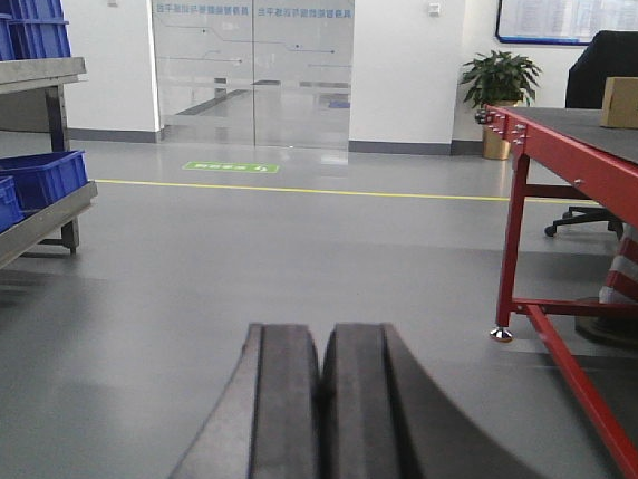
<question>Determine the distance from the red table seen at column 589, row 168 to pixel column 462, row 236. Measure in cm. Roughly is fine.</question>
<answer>Around 167 centimetres.</answer>
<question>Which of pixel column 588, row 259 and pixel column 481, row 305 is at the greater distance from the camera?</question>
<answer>Pixel column 588, row 259.</answer>
